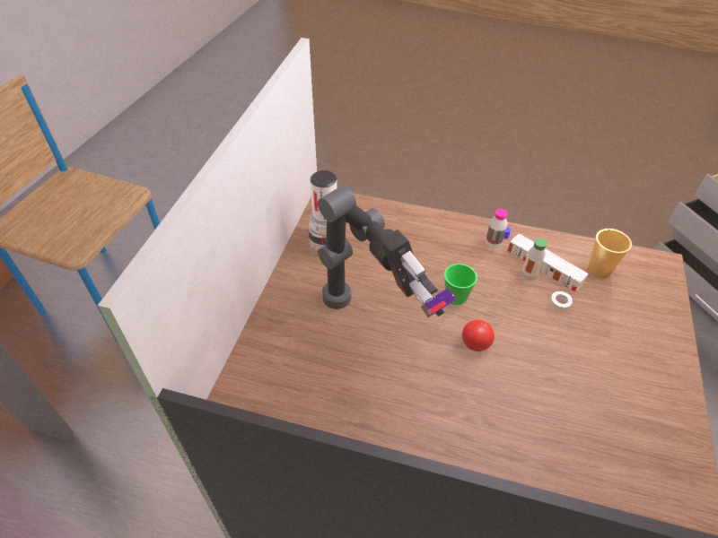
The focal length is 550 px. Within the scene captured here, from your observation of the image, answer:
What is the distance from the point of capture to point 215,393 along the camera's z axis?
1.212 meters

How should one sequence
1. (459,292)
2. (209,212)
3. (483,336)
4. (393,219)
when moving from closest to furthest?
(209,212) → (483,336) → (459,292) → (393,219)

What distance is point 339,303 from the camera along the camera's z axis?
1350 millimetres

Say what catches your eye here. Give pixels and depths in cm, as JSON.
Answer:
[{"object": "bottle", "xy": [534, 260], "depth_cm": 138.5}, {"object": "cup", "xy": [605, 257], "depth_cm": 138.3}]

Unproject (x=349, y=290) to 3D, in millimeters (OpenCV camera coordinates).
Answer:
(-23, 54, 1366)

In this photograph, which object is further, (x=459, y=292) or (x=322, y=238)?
(x=322, y=238)

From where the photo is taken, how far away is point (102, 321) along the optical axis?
2.245m

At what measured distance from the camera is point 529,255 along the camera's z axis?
138.8 centimetres

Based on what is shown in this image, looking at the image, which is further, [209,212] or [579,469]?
[579,469]

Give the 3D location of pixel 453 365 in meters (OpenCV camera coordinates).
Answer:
(0.217, 0.221, 1.264)

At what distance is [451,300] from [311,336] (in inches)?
16.44

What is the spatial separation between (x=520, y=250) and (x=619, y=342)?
13.10 inches

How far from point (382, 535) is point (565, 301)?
0.710m

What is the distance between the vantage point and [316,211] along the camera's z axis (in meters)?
1.406

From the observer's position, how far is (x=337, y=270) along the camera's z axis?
4.207ft

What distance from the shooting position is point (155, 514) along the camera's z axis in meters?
1.742

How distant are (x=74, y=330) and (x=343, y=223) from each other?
61.32 inches

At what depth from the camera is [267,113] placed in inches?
47.49
